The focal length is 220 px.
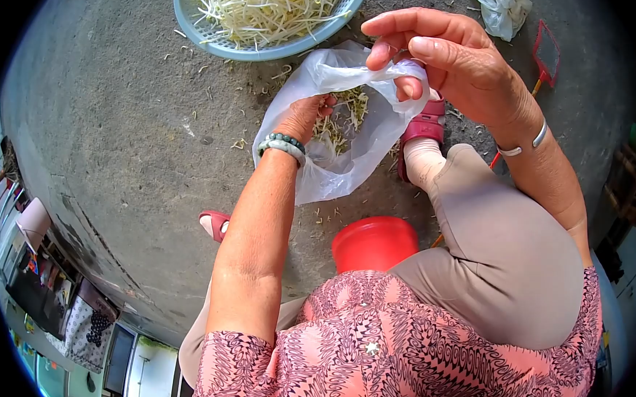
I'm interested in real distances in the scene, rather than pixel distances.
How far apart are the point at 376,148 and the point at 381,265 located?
1.057ft

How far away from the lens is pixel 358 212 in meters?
0.573

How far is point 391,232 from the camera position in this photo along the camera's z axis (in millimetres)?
535

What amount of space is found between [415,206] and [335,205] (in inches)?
8.27

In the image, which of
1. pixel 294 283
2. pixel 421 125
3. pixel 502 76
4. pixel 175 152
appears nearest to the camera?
pixel 502 76

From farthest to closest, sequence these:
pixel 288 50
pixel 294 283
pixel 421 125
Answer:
pixel 294 283 > pixel 421 125 > pixel 288 50

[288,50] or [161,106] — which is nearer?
[288,50]

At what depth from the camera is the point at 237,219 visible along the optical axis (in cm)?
24.4

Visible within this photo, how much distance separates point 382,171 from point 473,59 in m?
0.405

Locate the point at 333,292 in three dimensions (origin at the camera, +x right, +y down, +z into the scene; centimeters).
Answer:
(2.2, 14.0, 31.2)

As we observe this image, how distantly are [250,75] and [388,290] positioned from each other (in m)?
0.438

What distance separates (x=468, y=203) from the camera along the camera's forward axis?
0.208m

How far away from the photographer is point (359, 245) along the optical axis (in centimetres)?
52.9

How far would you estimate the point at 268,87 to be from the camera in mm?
377

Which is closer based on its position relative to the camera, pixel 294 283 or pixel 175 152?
pixel 175 152

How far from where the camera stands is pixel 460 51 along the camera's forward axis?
97 millimetres

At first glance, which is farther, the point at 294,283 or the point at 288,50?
the point at 294,283

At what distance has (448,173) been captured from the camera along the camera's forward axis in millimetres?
293

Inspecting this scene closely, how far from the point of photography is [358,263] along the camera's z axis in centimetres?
51.6

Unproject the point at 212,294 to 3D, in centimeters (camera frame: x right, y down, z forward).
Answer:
(-11.6, 10.5, 20.9)

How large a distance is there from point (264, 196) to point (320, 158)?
0.225 metres

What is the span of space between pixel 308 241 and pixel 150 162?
51.7cm

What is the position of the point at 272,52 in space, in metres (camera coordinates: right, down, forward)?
(-0.063, -0.196, 0.249)
